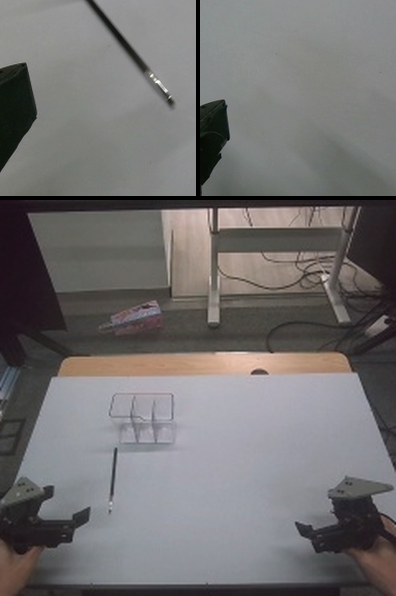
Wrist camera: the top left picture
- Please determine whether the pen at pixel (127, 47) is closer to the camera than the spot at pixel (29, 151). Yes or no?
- no
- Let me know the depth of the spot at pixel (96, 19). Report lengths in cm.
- 21.5 centimetres.
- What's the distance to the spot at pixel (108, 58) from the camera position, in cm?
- The depth is 19.2 centimetres.
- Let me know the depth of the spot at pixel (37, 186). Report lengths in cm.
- It's roughly 14.2 centimetres from the lens.
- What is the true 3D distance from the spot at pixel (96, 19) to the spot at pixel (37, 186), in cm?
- roughly 15.1 centimetres
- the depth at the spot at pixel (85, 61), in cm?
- Depth: 19.0 centimetres.
